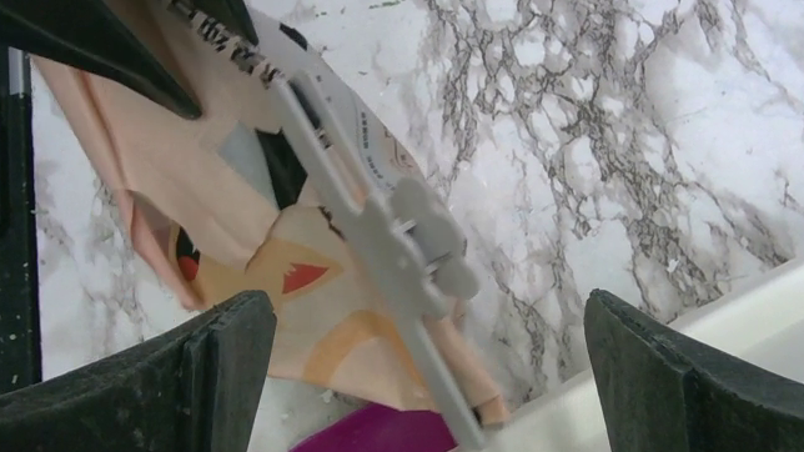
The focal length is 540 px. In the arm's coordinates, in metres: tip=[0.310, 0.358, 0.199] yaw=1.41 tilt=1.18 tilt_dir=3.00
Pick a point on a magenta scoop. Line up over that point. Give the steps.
Magenta scoop: at (382, 441)
Spot straight below the gripper: (438, 328)
Gap right in the picture ≈ -0.038 m
Gap up in the picture ≈ -0.046 m
Picture right, in the arm's axes = (cos(yaw), sin(yaw)) = (cos(1.41), sin(1.41)) = (0.160, 0.987)
Picture up, in the arm's axes = (-sin(yaw), cos(yaw)) = (-0.987, 0.160)
Move = gap right × picture right + gap up × picture up = -0.038 × (0.160, 0.987) + (-0.046) × (-0.987, 0.160) = (0.039, -0.045) m
Target = tip + move = (0.310, 0.358) + (0.039, -0.045) = (0.349, 0.313) m
Distance to move = √(0.039² + (-0.045)²) = 0.060 m
Lined up before the move (within 0.02 m)? 0.060 ≥ 0.02, so no
